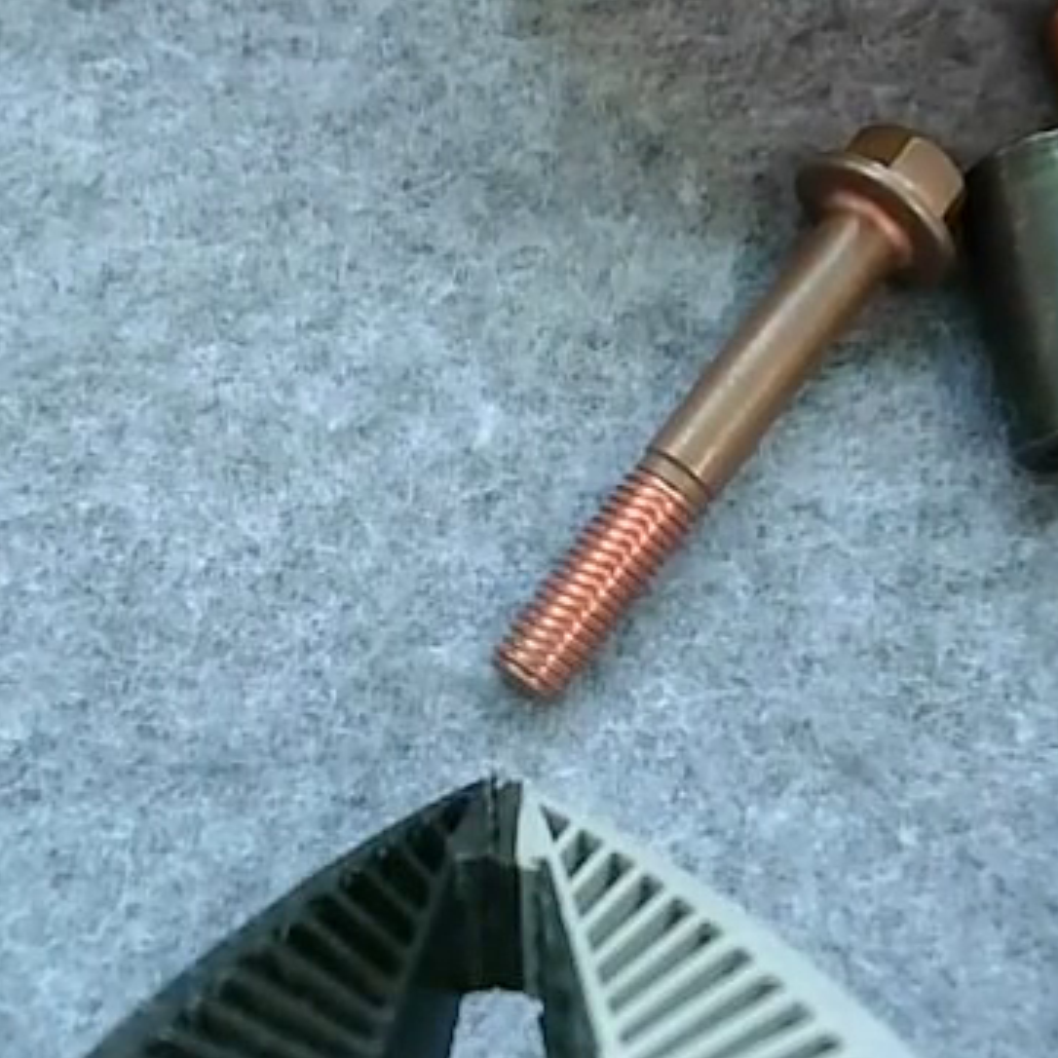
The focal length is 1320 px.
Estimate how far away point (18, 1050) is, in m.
0.14
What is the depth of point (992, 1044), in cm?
13.7
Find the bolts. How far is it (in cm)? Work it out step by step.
Location: (720, 428)
Edge pixels: (524, 608), (938, 147)
Size in the image = √((938 - 524)² + (608 - 147)²) = 620 px
Physical size ≈ 6.7 cm
Depth = focal length × physical size / size in the image = 1320 × 6.7 / 620 = 14.3 cm
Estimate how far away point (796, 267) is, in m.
0.15
